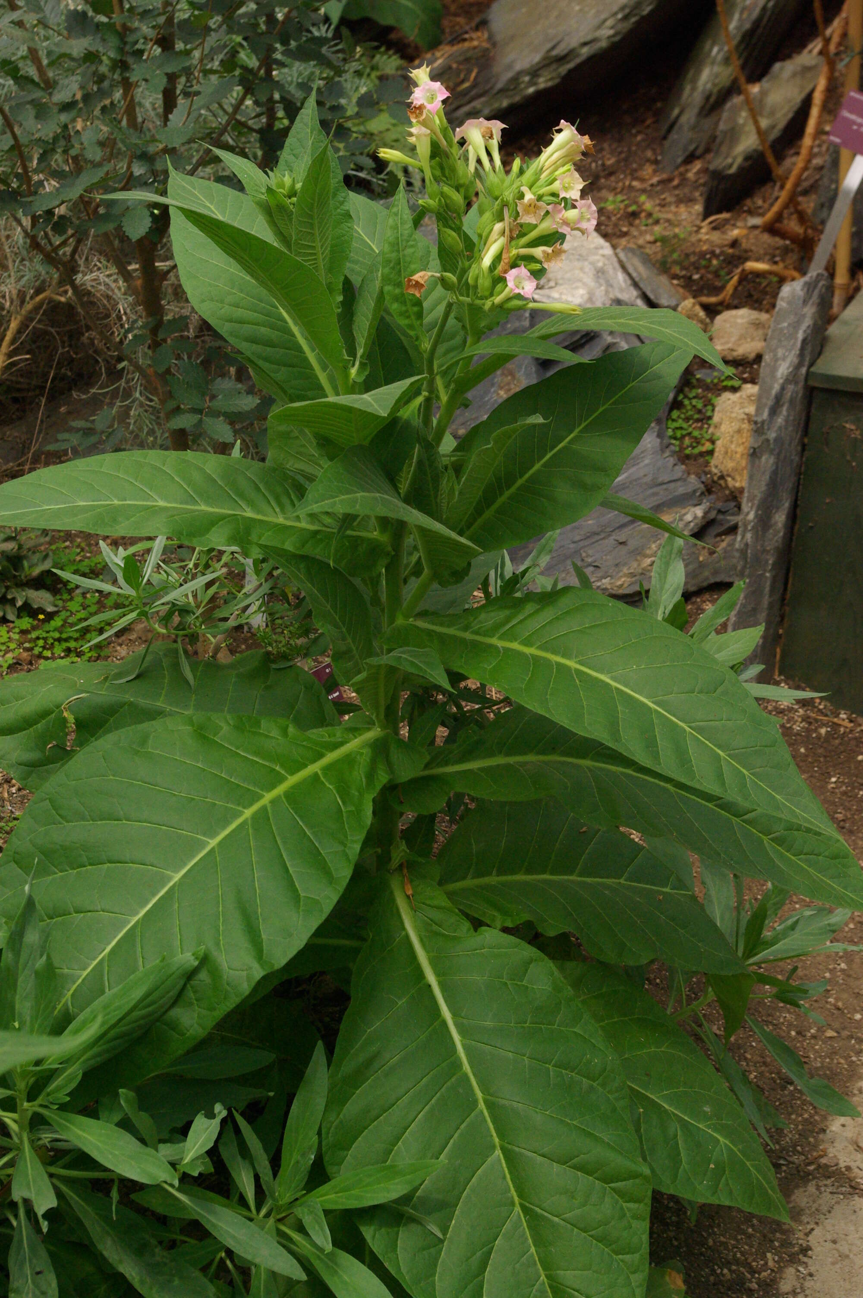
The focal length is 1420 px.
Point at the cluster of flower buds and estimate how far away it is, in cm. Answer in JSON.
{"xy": [500, 196], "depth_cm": 98.6}
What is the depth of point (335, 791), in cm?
100.4
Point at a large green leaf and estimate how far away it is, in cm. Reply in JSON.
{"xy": [625, 692], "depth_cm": 96.4}
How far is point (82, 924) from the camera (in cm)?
92.3
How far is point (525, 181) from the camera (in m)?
0.983
